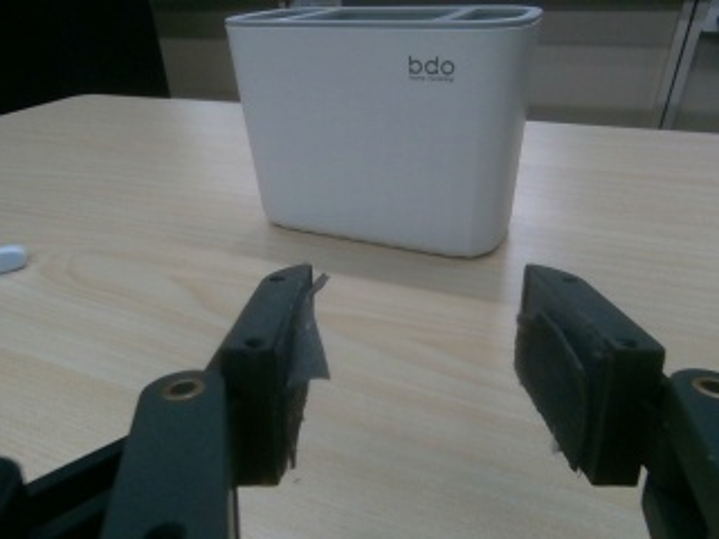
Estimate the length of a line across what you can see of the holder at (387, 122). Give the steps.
True size ≈ 14.1 cm
Edge pixels: (248, 131), (522, 131)
Size in the image = 522 - 248 = 274 px
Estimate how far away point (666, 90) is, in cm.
131.4
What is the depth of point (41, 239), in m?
0.292
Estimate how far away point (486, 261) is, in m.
0.254
